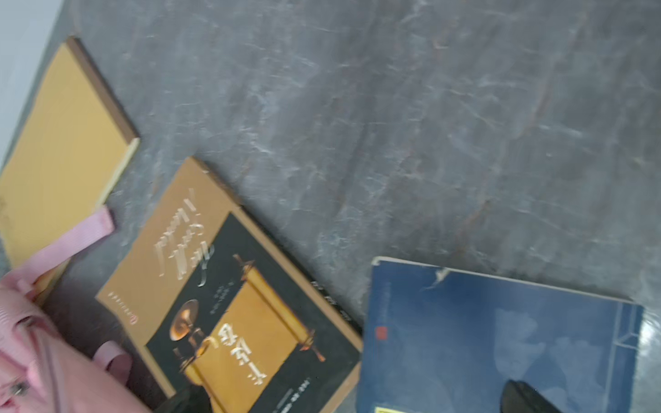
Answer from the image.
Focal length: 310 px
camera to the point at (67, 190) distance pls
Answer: 36 cm
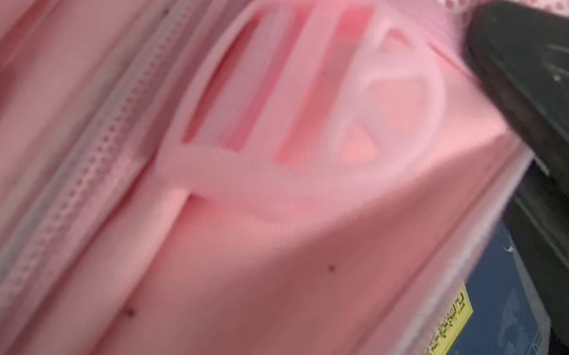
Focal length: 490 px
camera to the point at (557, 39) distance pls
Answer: 10 cm
